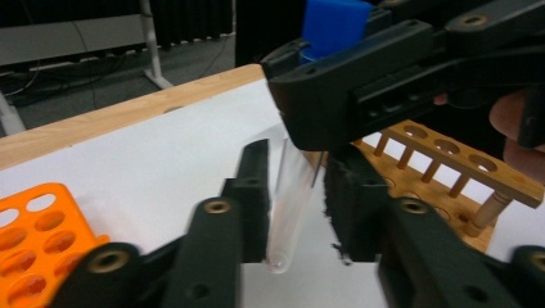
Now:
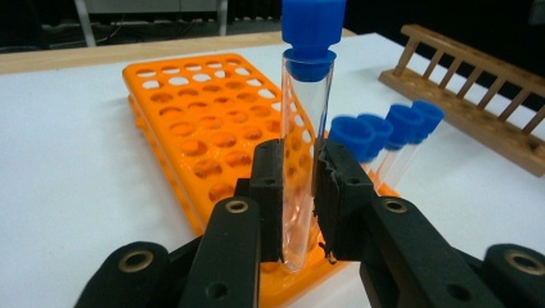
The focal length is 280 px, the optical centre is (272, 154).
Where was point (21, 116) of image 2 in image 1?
out of view
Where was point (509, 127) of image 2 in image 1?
[436, 191]
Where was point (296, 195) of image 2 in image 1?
moved
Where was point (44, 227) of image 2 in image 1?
out of view
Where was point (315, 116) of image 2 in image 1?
moved
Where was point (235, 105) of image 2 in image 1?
out of view
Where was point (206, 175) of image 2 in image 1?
out of view
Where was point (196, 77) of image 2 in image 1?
out of view
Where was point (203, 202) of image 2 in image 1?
out of view
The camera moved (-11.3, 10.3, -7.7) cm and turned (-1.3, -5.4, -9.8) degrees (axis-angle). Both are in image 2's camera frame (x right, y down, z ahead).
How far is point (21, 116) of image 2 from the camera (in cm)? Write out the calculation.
Match in image 1: out of view, so can't triangulate
Estimated depth ≈ 25.3 cm
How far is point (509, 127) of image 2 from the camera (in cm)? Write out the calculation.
Match in image 1: (436, 191)
Lens distortion: small
Corrected for the turn = (436, 191) rotated by (1.3, 5.4, 9.8) degrees = (464, 218)
Parallax in y = 218 − 127 = 91 px
Pixels from centre = 218 − 154 = 64 px
Depth = (focal length × move down − pixels from centre × move ahead) ÷ parallax = (280 × 10.3 − 64 × (-7.7)) ÷ 91 = (2884 − (-492.8)) ÷ 91 = 3376.8 ÷ 91 = 37.1 cm
